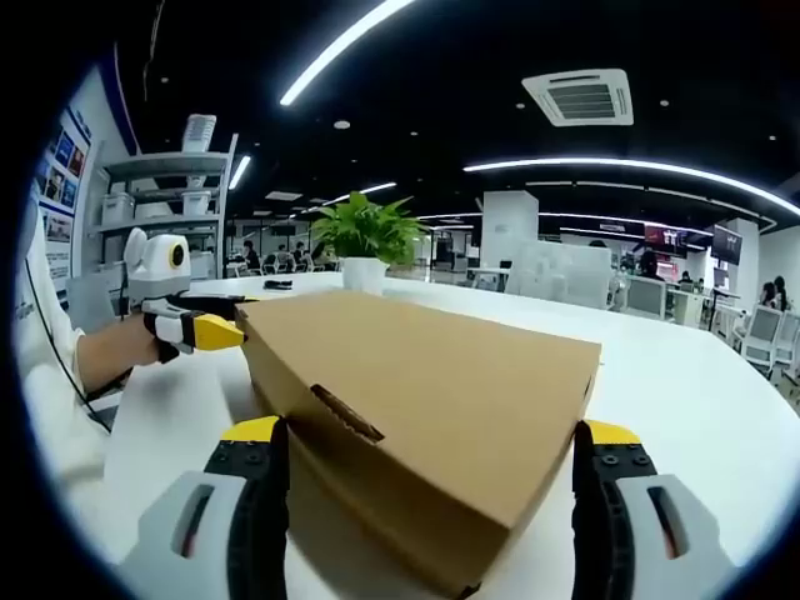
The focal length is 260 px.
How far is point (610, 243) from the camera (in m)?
4.601
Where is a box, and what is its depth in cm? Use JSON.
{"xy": [438, 375], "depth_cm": 11.6}
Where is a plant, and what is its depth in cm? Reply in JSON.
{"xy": [366, 238], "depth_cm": 73.7}
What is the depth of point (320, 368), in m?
0.114
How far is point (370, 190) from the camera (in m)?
5.259
